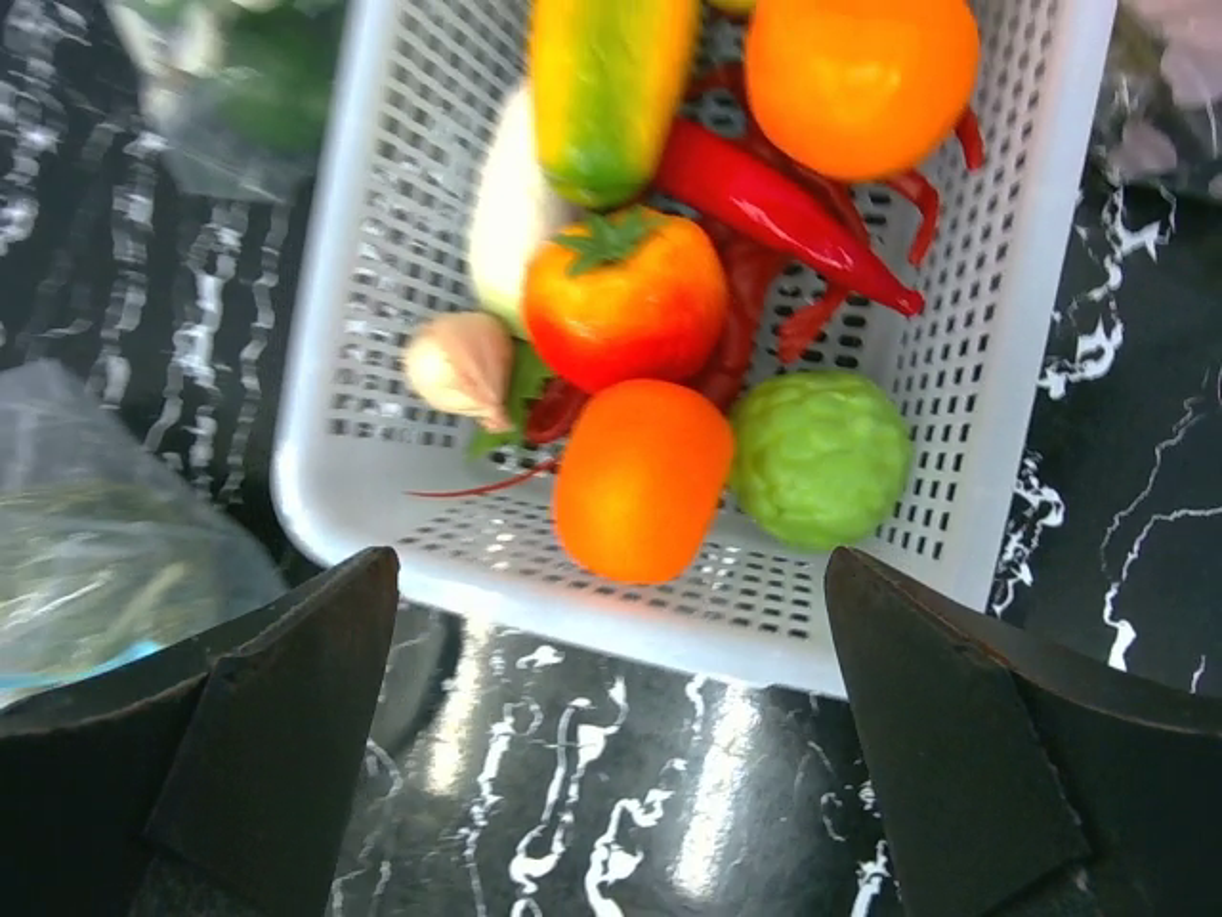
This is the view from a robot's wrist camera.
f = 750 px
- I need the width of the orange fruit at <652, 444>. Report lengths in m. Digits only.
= 0.056
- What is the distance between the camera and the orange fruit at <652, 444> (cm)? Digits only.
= 25.4
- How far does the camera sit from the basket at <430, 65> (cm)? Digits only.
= 31.4
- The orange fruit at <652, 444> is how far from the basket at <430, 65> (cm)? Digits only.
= 19.5
